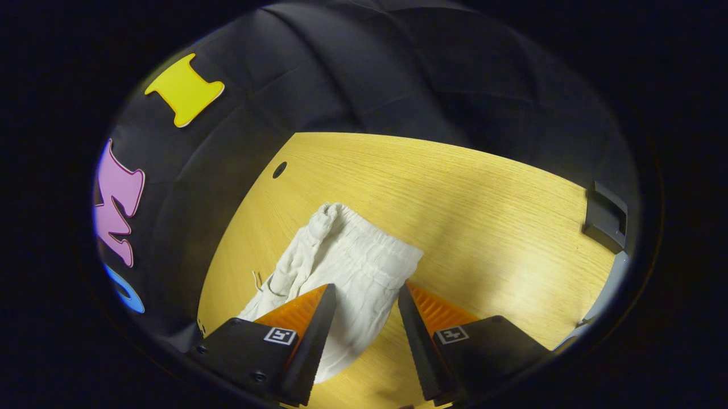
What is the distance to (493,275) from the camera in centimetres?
10.2

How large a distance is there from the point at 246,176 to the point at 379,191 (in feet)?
1.53

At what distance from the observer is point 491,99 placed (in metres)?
0.27

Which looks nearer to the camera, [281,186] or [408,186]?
[408,186]

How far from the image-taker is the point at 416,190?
0.17 m

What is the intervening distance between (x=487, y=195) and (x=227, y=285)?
51.3 cm

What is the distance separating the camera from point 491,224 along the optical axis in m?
0.12

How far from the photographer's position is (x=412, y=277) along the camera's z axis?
0.14 m

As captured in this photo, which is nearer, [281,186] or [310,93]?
[281,186]

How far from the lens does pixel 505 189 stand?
0.12m

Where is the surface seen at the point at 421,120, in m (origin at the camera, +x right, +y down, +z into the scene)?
(0.162, -0.291, 0.453)

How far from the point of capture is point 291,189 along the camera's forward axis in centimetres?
31.4

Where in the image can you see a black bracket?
[606, 218]

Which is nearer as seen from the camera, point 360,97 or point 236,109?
point 236,109

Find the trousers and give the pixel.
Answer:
[352,267]

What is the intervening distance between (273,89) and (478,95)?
0.55 metres

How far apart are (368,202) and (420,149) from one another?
9.3cm

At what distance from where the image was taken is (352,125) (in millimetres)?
546

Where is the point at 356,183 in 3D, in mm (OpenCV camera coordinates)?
(-10, -36, 225)
